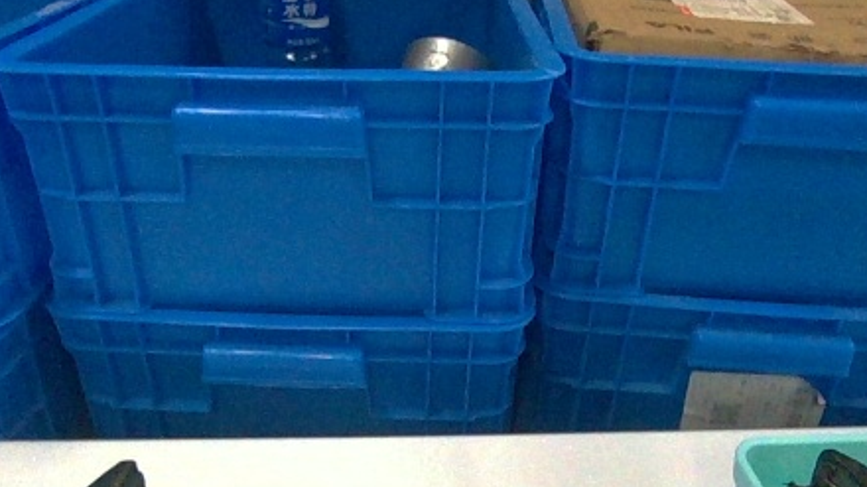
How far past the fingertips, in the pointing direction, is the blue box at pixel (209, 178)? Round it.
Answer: about 0.35 metres
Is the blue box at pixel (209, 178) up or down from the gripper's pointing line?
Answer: down
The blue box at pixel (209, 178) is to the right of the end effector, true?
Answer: no
